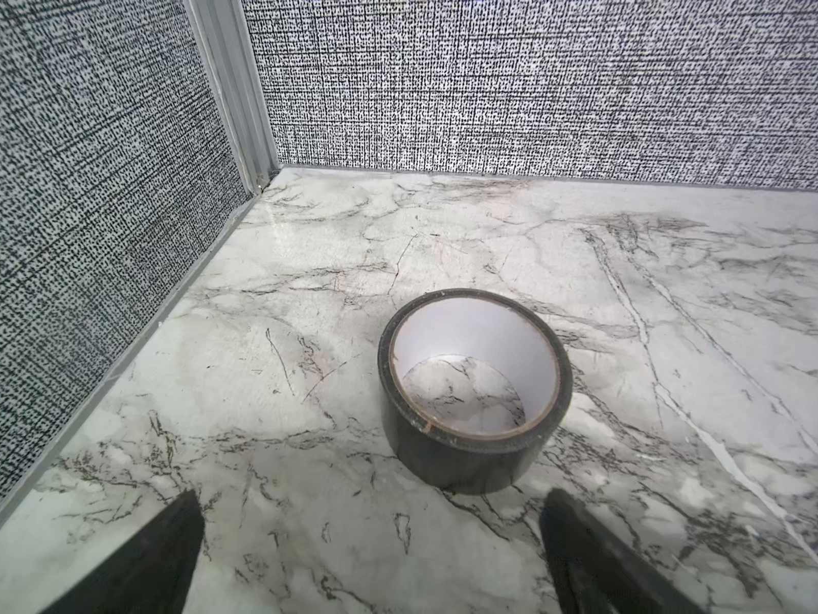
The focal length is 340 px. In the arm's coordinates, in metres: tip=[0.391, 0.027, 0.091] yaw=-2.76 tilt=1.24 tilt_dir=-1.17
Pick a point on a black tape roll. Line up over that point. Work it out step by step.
Black tape roll: pixel (463, 461)
Where the gripper would land: (376, 578)
Error right in the image ≈ 0.041 m
Error up in the image ≈ 0.032 m
Image right, in the arm's axes = (cos(yaw), sin(yaw)) = (cos(-2.76), sin(-2.76)) = (-0.928, -0.372)
Image up, in the arm's axes = (-sin(yaw), cos(yaw)) = (0.372, -0.928)
Move = error right · image right + error up · image up = 0.041 · (-0.928, -0.372) + 0.032 · (0.372, -0.928) = (-0.026, -0.045) m
Goal = tip + move = (0.391, 0.027) + (-0.026, -0.045) = (0.365, -0.018) m
Length of the move = √((-0.026)² + (-0.045)²) = 0.052 m
Lined up before the move (within 0.02 m)? 0.052 ≥ 0.02, so no
